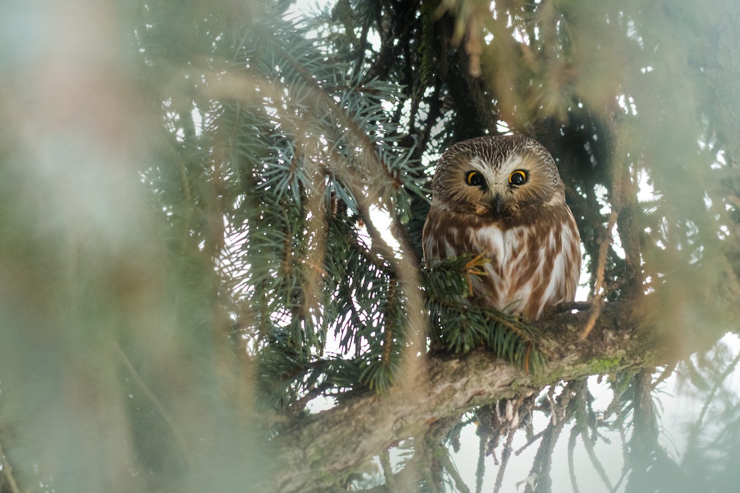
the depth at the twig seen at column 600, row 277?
Its depth is about 531 millimetres.
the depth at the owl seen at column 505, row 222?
Its depth is about 715 millimetres.
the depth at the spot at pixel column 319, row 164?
Its depth is about 524 millimetres.
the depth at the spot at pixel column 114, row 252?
Its depth is about 410 millimetres.
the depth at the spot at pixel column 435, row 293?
Its depth is about 555 millimetres.
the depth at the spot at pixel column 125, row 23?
Its depth is about 426 millimetres.
